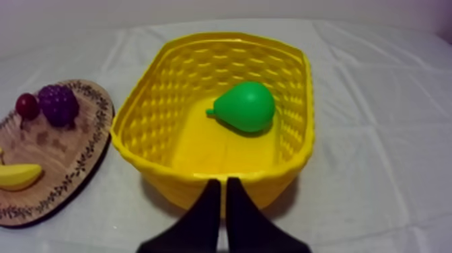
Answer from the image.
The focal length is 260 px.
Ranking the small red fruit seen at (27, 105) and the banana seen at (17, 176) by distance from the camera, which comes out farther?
The small red fruit
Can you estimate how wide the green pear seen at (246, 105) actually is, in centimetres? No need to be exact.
Roughly 7 cm
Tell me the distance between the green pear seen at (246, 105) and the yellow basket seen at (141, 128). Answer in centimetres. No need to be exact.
Roughly 13 cm
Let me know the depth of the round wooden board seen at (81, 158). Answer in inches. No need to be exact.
Roughly 12 in
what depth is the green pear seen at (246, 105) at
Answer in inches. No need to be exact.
Roughly 13 in
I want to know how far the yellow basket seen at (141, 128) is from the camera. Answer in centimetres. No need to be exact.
Roughly 27 cm
